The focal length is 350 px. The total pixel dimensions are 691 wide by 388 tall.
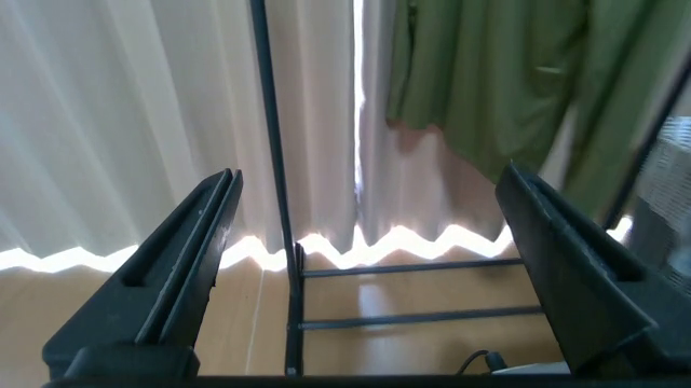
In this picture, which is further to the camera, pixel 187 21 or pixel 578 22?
pixel 187 21

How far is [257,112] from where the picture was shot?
81.5 centimetres

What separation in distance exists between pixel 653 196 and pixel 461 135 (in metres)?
0.417

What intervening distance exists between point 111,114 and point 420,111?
2.312 feet

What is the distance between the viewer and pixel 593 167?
0.493m

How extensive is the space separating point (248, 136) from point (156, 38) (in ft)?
0.922

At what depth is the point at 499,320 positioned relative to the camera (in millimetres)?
889

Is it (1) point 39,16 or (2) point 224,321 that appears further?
(2) point 224,321

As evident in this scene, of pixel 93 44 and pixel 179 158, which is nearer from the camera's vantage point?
pixel 93 44

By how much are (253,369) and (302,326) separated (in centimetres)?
14.7

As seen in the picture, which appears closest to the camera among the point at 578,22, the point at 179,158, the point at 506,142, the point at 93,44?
the point at 578,22

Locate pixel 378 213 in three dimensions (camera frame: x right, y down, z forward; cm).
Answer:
(10.1, 5.9, 101.9)

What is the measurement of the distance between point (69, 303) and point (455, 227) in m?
1.126

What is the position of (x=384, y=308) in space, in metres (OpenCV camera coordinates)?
(0.110, 0.304, 0.933)

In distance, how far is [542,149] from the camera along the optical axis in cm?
58.5

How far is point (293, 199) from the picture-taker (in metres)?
1.006

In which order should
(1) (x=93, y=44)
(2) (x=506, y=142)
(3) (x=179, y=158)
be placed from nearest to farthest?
(2) (x=506, y=142) < (1) (x=93, y=44) < (3) (x=179, y=158)

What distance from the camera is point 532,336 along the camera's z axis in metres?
0.851

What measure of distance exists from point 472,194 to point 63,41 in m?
1.015

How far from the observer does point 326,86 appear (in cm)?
79.7

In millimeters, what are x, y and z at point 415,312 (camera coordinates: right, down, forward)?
(187, 309, 920)

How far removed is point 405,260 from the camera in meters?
1.062

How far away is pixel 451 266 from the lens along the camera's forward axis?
103.0 centimetres
